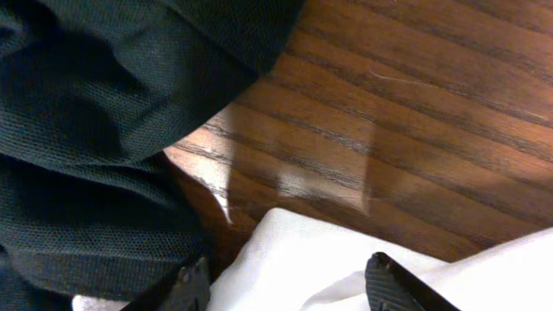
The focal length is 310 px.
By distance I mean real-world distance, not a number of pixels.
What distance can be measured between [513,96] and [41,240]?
0.147m

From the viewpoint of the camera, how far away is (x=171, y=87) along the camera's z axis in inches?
3.43

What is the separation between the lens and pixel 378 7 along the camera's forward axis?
0.086 m

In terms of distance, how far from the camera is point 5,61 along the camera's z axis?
83mm

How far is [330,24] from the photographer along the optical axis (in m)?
0.089

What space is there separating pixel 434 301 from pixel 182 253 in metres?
0.076

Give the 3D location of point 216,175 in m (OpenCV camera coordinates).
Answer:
(-0.021, 0.007, 0.109)

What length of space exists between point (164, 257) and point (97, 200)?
2.8cm

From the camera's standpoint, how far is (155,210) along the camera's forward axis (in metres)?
0.102

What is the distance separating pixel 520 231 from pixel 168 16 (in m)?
0.133

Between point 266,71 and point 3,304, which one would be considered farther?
point 3,304

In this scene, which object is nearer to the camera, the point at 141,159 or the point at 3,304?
the point at 141,159

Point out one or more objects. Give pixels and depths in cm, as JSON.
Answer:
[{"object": "black shirt", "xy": [89, 132], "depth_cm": 8.6}]

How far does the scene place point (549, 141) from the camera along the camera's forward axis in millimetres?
93

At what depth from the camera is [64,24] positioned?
0.089m

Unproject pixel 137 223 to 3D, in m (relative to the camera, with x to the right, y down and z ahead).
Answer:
(-0.044, 0.022, 0.099)

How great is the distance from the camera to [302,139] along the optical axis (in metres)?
0.101
